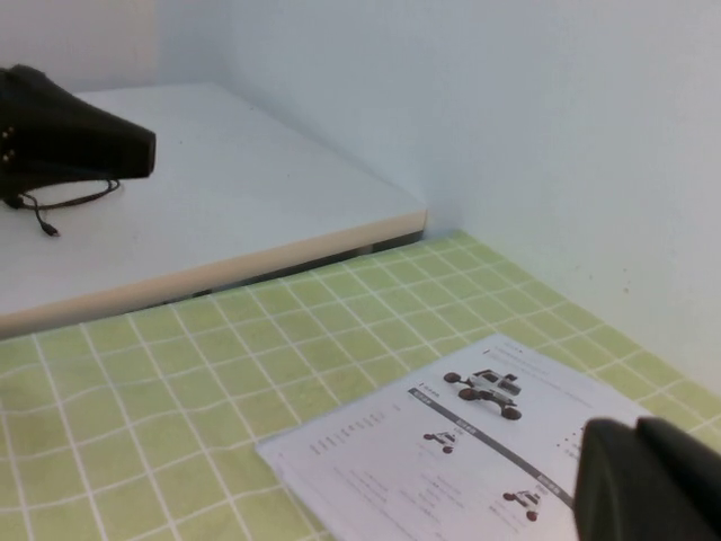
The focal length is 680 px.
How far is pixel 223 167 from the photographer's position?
0.920 m

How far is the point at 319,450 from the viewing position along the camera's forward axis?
1.667 ft

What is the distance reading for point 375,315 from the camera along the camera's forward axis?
658 millimetres

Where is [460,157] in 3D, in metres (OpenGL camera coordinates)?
(0.120, 0.152, -0.808)

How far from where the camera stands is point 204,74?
1.270m

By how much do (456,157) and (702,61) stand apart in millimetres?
320

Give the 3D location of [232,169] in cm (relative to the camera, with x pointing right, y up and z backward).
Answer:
(-16.8, 15.5, -91.5)

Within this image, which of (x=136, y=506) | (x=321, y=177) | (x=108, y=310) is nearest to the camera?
(x=136, y=506)

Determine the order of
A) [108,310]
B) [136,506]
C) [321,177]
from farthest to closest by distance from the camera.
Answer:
[321,177] → [108,310] → [136,506]

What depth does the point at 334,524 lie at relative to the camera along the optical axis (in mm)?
457

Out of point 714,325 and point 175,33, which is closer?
point 714,325

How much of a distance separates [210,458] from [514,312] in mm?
332

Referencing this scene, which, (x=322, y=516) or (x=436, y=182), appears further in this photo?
(x=436, y=182)

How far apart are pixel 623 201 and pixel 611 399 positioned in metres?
0.186

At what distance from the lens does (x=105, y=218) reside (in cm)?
77.5

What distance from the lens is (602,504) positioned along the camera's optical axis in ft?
0.340

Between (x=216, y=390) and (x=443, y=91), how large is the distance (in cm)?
45.2

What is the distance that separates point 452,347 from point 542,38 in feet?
1.006

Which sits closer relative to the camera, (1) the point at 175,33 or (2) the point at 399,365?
(2) the point at 399,365

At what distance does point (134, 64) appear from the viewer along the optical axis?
4.037 ft

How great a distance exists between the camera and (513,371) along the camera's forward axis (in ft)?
1.964

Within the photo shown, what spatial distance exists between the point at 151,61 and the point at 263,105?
26.5 cm

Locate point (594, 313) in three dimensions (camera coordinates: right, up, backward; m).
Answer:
(0.240, -0.029, -0.701)
